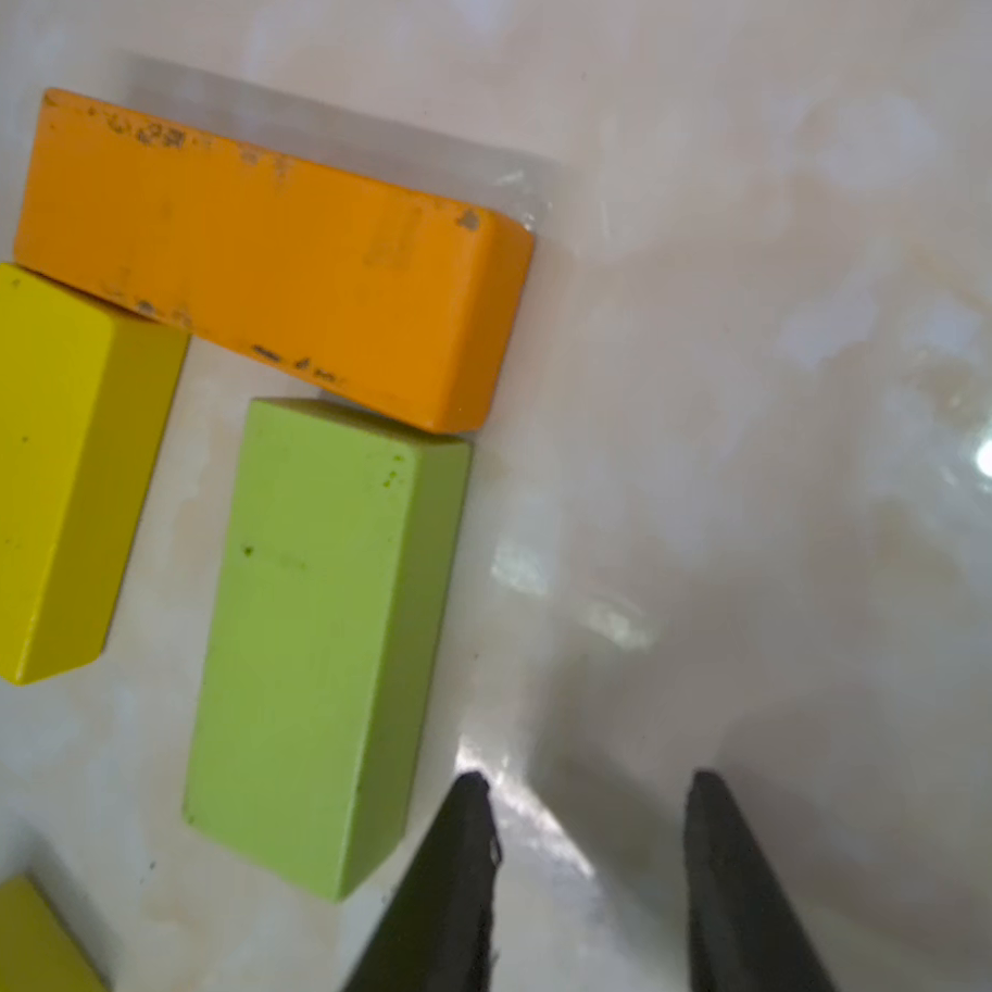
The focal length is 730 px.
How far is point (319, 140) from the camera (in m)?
0.118
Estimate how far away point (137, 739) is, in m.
0.129
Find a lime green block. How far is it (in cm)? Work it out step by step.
Location: (351, 488)
Opposite edges: (280, 874), (363, 414)
Span in pixels = √((363 − 280)² + (874 − 414)²) = 467 px
Real span ≈ 6.1 cm
Distance = focal length × real span ÷ span in pixels = 730 × 6.1 ÷ 467 = 9.5 cm
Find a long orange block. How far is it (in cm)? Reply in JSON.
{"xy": [358, 280], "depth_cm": 9.9}
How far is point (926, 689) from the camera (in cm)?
8.9
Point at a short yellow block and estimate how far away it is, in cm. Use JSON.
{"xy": [75, 371], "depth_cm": 11.5}
